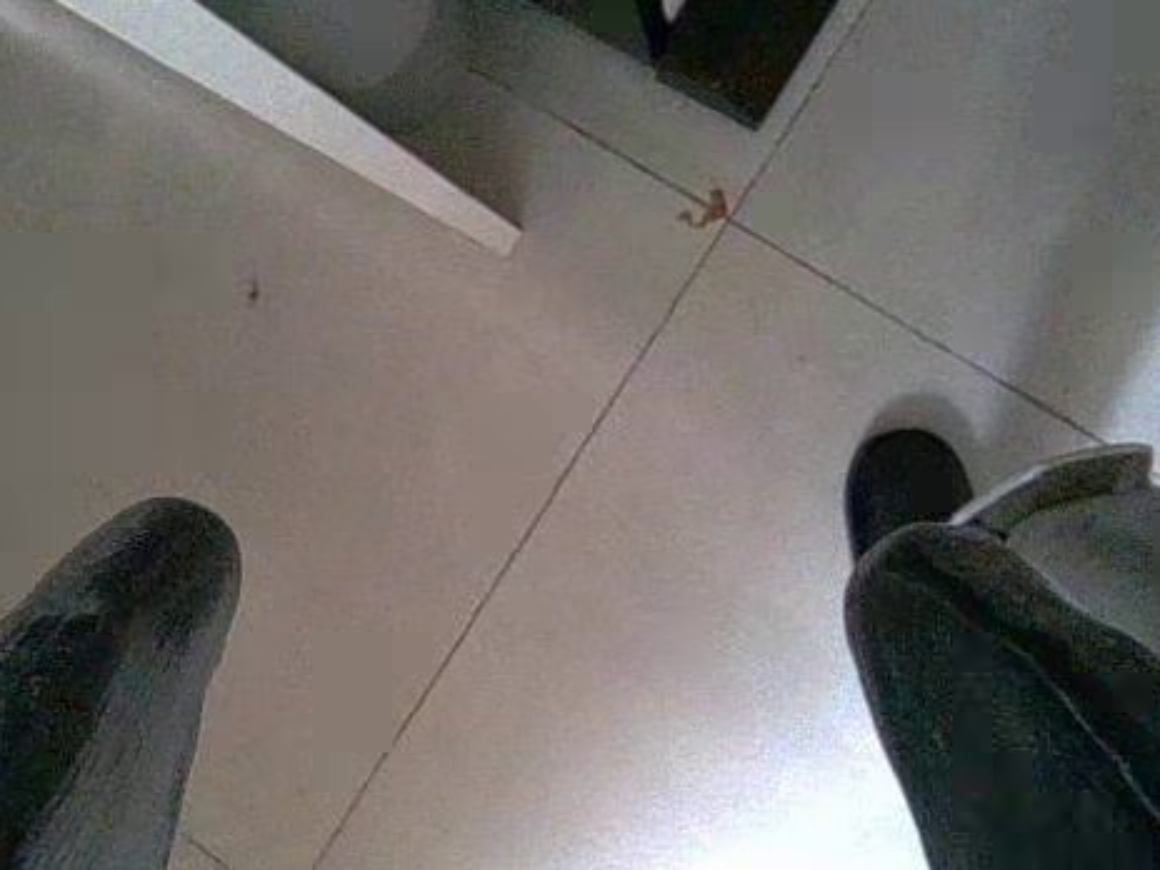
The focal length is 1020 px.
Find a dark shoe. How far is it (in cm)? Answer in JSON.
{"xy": [908, 476], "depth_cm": 56.1}
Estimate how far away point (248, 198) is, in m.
0.682
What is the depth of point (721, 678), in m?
0.628
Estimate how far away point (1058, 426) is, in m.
0.568
